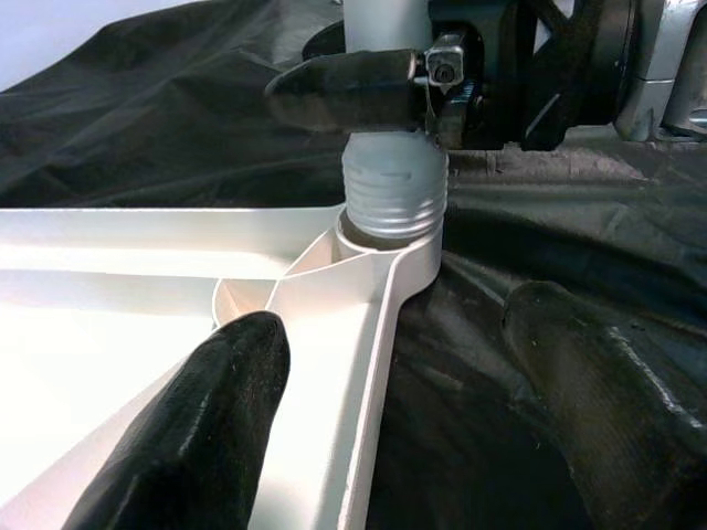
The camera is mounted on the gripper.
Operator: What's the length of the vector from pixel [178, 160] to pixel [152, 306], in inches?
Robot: 5.8 inches.
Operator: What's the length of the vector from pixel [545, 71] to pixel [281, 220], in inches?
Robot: 6.0 inches.
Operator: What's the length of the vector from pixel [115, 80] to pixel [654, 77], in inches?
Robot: 18.5 inches.
